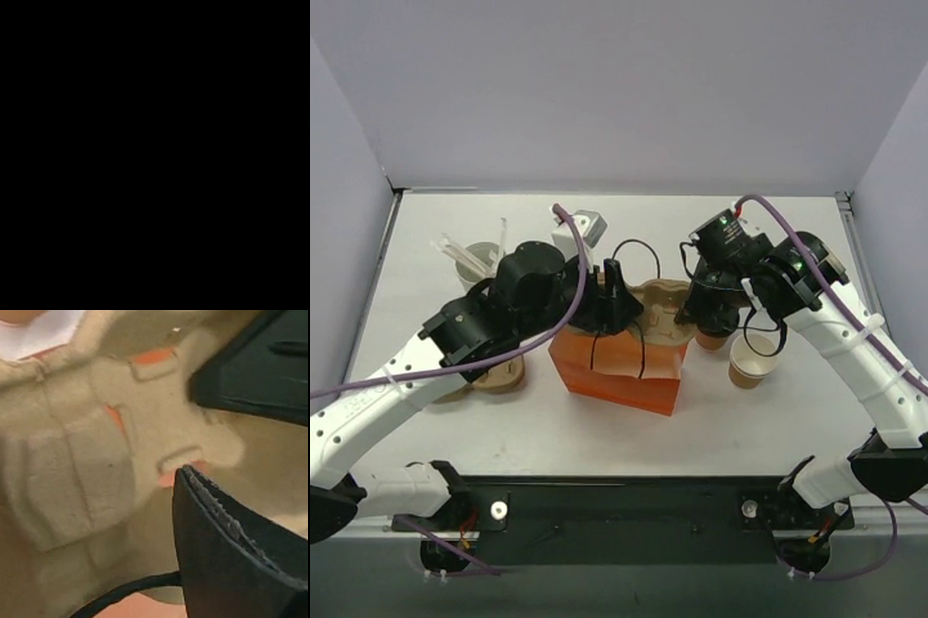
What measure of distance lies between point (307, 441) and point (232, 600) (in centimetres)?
11.7

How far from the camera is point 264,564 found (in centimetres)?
8.4

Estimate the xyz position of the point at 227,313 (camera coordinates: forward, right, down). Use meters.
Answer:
(0.177, 0.024, -0.049)

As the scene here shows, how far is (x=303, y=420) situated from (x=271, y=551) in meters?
0.09

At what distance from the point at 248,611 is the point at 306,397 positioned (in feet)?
0.34

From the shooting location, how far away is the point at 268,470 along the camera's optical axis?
0.655 feet

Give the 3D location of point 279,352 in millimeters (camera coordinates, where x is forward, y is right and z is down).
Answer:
(177, 40, -36)

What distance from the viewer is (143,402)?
17.6 centimetres

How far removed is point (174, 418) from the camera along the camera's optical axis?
0.612 feet

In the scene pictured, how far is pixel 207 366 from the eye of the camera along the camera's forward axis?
18.9 centimetres

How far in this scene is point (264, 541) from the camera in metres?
0.10

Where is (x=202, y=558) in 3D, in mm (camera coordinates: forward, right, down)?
(114, 9, 19)

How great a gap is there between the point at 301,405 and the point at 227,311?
0.125 ft

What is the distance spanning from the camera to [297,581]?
0.246 feet

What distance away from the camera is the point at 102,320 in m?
0.14

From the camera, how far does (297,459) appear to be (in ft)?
0.65
